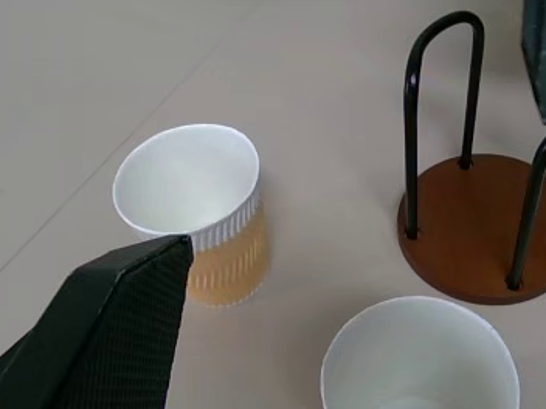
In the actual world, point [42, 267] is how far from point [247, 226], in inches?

I get 6.3 inches.

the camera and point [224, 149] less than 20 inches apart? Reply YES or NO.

YES

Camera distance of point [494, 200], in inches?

About 13.7 inches from the camera.

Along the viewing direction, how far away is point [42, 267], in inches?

15.4 inches, roughly.

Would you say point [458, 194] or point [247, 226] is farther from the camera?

The more distant is point [458, 194].

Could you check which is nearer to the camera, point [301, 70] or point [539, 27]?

That would be point [539, 27].

